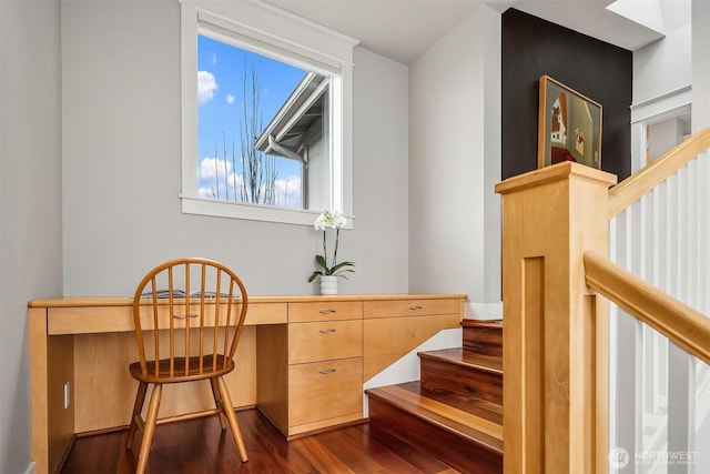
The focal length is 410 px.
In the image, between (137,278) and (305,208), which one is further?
(305,208)

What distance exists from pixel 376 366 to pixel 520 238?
5.83ft

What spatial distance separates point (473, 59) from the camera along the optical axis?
9.88 feet

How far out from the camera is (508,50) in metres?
3.15

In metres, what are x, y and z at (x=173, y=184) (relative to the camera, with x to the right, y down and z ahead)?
(-1.15, -0.33, 2.58)

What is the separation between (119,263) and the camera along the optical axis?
2383 mm

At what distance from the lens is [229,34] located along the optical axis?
2840 millimetres

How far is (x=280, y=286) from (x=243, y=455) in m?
1.20

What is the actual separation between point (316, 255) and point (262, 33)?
1657 mm

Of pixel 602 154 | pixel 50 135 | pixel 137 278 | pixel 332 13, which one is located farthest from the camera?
pixel 602 154

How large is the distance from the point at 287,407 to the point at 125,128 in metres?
1.91

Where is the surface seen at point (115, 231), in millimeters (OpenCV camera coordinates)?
(-1408, -33, 2391)

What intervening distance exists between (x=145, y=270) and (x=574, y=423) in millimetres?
2364

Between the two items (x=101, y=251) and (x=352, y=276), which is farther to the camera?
(x=352, y=276)

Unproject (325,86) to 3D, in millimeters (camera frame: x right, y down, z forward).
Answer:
(-243, -1245, 3348)

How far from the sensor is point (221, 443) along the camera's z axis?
214 centimetres

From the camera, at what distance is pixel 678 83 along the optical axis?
3693 mm

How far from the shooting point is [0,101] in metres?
1.36

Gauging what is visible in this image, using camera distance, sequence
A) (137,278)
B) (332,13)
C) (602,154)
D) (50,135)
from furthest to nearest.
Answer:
1. (602,154)
2. (332,13)
3. (137,278)
4. (50,135)

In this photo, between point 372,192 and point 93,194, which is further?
point 372,192

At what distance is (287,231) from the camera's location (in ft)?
9.76

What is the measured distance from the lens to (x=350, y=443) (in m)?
2.16

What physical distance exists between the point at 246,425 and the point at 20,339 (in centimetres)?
128
